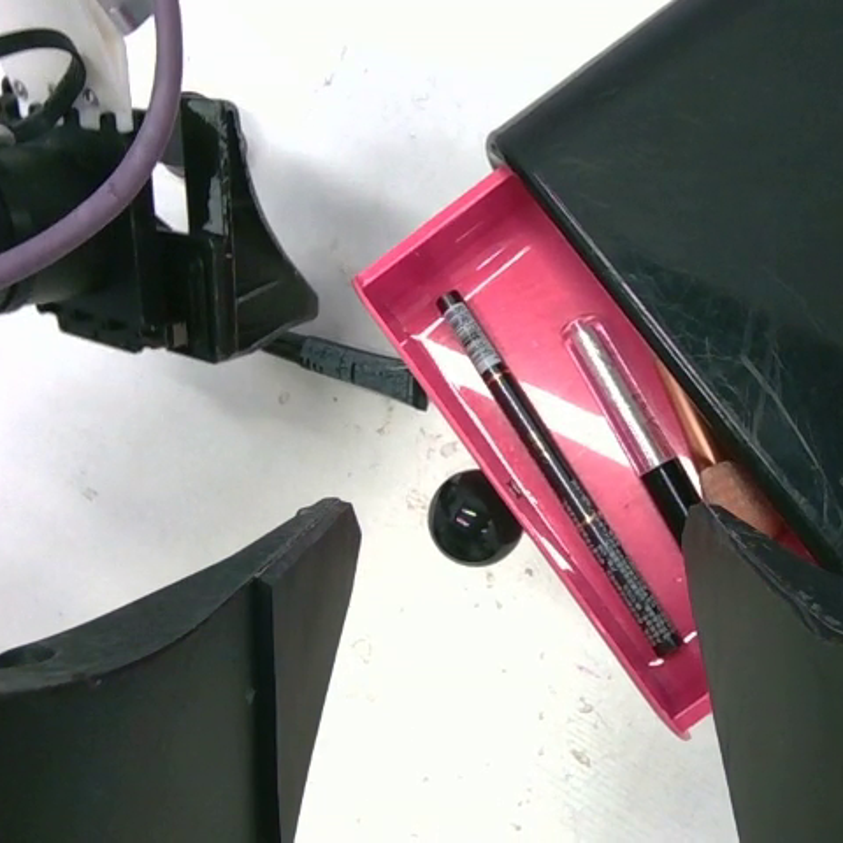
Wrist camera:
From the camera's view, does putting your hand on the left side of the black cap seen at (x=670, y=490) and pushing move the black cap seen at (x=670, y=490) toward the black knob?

No.

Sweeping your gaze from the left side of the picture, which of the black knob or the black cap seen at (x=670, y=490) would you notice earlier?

The black knob.

